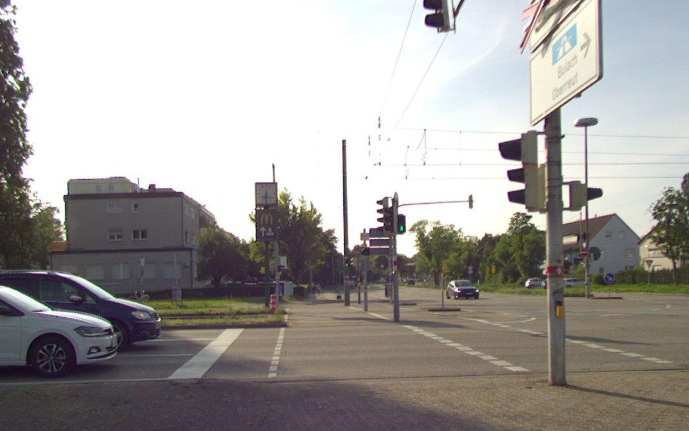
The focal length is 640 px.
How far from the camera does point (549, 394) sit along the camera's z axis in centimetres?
760

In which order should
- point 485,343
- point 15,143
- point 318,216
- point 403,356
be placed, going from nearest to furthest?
point 403,356 < point 485,343 < point 15,143 < point 318,216

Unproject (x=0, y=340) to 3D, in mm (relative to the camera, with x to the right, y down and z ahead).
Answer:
(-5076, 1778, 8871)

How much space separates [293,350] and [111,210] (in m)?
63.0

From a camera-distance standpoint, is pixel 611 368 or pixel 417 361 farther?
pixel 417 361

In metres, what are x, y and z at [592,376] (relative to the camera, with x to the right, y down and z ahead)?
(3.45, 2.20, 9.12)

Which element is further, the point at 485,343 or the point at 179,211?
the point at 179,211

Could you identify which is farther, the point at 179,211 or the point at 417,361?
the point at 179,211

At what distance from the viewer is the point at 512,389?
7.94 metres

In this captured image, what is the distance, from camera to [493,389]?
7904 millimetres

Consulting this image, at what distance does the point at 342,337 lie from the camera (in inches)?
609

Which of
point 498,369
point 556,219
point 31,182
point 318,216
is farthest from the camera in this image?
point 318,216

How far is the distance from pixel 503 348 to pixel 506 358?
1521 millimetres

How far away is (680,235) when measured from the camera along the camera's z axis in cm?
6425

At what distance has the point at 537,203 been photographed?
8.32 meters

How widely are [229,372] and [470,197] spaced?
35587 millimetres

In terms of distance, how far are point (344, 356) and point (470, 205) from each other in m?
32.9

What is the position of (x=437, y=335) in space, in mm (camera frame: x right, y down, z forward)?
(2222, 2820, 15447)

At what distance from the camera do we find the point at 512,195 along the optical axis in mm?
8290

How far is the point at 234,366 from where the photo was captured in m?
10.2

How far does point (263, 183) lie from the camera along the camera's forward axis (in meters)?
27.4

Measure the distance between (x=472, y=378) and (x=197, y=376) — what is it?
400 centimetres

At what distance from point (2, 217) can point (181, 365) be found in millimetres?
39919
